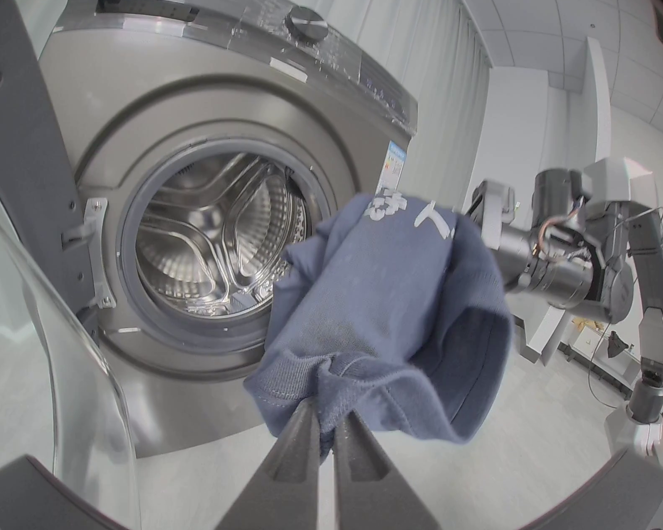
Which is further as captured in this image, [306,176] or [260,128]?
[306,176]

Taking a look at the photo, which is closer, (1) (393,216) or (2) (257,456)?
(1) (393,216)

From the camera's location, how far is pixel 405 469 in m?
0.423

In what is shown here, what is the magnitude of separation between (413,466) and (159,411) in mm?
635

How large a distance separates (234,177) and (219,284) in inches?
11.66

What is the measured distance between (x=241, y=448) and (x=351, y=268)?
560mm

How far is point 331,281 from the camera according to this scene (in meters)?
0.105

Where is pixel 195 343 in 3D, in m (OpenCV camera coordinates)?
(-0.208, 0.117, 0.283)

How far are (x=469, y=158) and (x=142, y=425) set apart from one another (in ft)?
9.341

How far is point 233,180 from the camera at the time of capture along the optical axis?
0.499 metres

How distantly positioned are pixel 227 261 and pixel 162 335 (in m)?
0.338

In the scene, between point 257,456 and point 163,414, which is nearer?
point 163,414

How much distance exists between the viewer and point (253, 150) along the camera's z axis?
244 mm

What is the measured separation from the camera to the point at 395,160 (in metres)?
0.408

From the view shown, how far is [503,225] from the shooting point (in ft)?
0.515

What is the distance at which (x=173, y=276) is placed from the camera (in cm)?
47.0

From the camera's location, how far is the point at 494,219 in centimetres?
13.3

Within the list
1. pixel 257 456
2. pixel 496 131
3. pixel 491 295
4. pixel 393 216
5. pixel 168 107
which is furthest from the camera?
pixel 496 131

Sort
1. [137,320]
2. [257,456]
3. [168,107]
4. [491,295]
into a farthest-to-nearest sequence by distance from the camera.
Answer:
[257,456], [137,320], [168,107], [491,295]

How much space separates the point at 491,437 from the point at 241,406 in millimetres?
884

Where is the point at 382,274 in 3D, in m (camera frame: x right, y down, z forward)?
(0.026, 0.004, 0.111)

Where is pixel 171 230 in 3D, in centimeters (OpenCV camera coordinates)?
(-37.8, -8.8, 44.3)

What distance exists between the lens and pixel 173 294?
469mm
